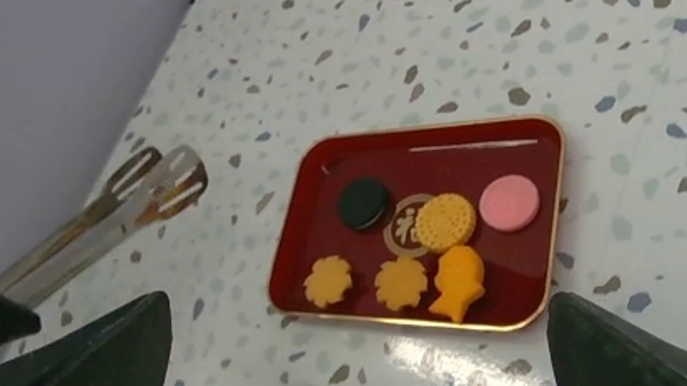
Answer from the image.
- With only a small cloth at hand, which would be harder to cover completely, the red tray @ 434,160 or the orange flower-shaped cookie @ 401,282?
= the red tray
- When carrying the red tray @ 434,160 past obstacles, does the arm need less clearance than with the orange flower-shaped cookie?
= no
